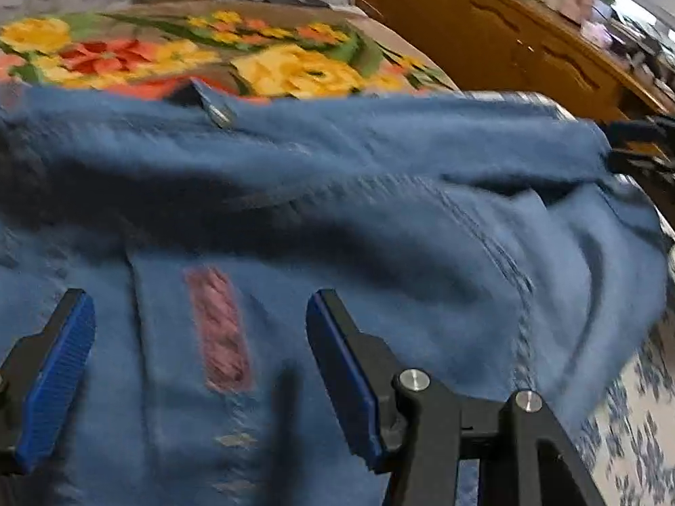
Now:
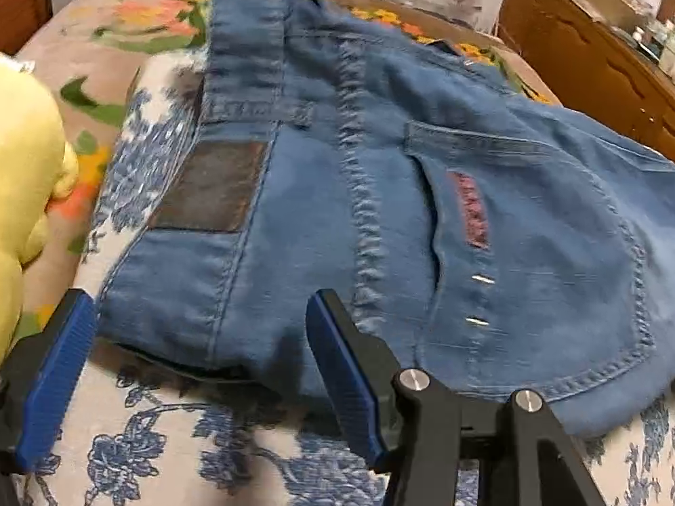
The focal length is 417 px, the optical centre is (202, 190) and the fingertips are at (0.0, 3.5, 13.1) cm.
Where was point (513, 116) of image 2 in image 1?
[300, 154]
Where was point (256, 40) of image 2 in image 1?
out of view
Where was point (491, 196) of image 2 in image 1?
[259, 297]
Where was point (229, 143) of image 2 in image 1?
out of view
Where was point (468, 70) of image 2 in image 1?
[210, 121]
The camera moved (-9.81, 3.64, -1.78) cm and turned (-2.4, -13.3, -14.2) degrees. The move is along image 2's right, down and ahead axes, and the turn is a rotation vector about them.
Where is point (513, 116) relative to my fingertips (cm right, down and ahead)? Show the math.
In image 1: (300, 154)
Lens distortion: too large to triangulate
Depth ≈ 19.6 cm
Right of the camera ≈ 18.7 cm
Down from the camera ≈ -4.5 cm
Offset = (right, down, depth) - fingertips = (18.7, -4.5, 19.6) - (0.0, 3.5, 13.1) = (18.7, -8.0, 6.5) cm
Between the fingers? no
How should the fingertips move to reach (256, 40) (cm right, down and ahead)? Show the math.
In image 1: out of view, so can't triangulate
Depth ≈ 22.3 cm
Right of the camera ≈ 3.1 cm
Down from the camera ≈ -8.5 cm
Offset = (right, down, depth) - fingertips = (3.1, -8.5, 22.3) - (0.0, 3.5, 13.1) = (3.1, -12.0, 9.2) cm
Between the fingers? no
